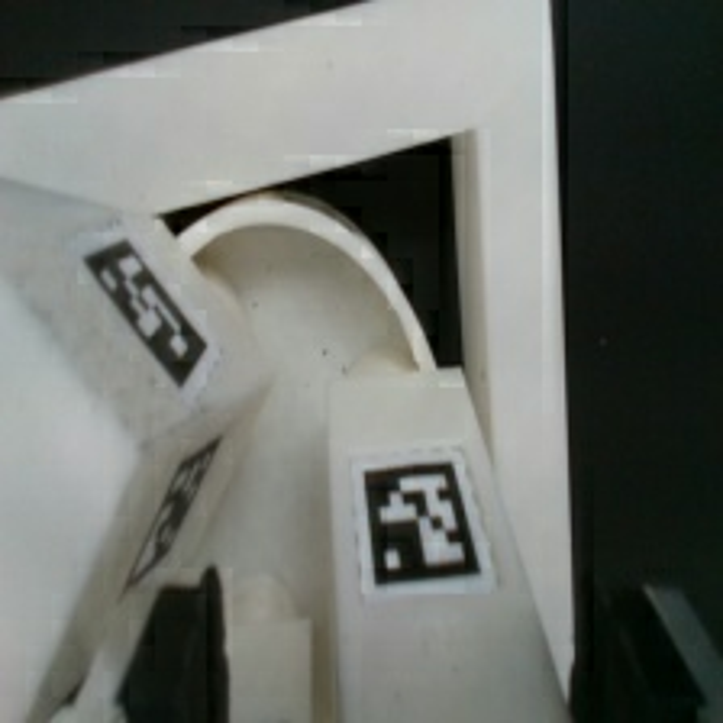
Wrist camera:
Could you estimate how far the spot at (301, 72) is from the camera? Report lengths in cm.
12.3cm from the camera.
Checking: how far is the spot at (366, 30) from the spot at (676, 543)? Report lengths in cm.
My estimate is 14.9cm.
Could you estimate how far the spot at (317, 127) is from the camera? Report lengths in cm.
Around 12.5cm.
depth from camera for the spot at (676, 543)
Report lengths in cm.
Somewhere near 18.1cm.
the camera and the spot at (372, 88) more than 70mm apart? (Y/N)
Y
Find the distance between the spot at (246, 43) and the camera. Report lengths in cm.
It's roughly 12.1cm from the lens.
